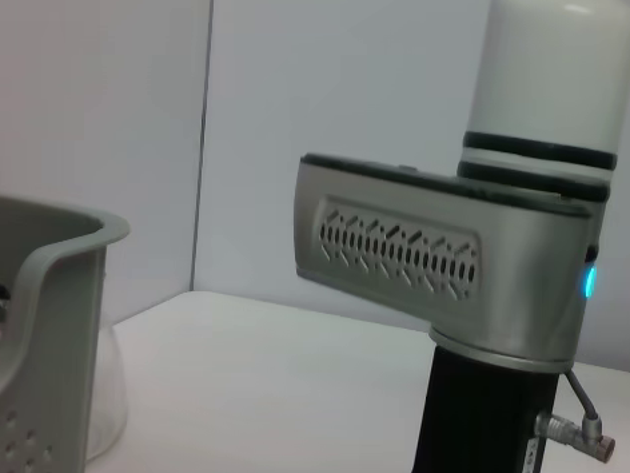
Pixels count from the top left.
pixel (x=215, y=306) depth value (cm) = 86.3
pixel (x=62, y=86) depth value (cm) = 65.2
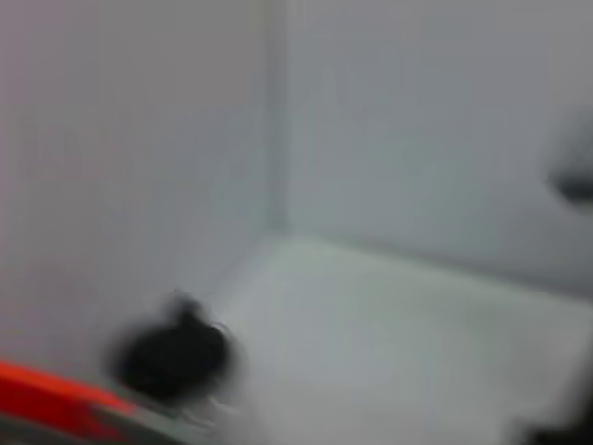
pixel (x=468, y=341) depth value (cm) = 68.2
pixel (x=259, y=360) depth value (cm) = 64.4
